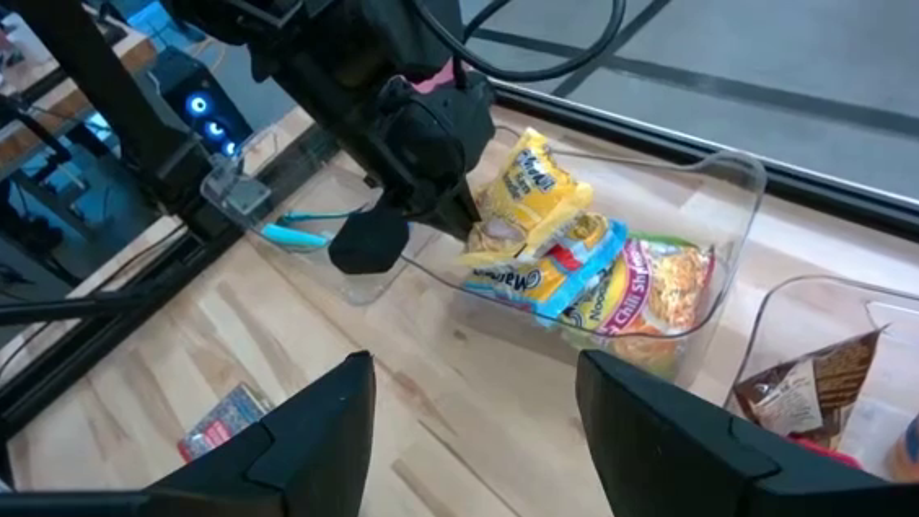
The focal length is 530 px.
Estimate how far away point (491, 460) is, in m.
0.420
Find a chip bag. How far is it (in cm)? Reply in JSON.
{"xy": [644, 299], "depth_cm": 40.5}
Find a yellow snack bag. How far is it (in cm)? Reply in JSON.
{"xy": [532, 203], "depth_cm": 41.5}
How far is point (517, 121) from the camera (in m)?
0.661
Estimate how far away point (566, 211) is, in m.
0.395
